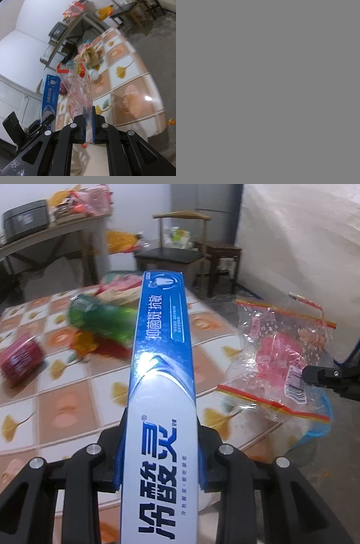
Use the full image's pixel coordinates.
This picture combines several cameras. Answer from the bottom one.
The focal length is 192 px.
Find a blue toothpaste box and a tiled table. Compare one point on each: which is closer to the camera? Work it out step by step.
Blue toothpaste box: pixel (161, 376), depth ~ 10.4 cm
Tiled table: pixel (63, 407), depth ~ 25.8 cm
Depths: 10.4 < 25.8
Answer: blue toothpaste box
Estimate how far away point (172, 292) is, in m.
0.14
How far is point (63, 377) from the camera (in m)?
0.30
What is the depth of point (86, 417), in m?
0.25
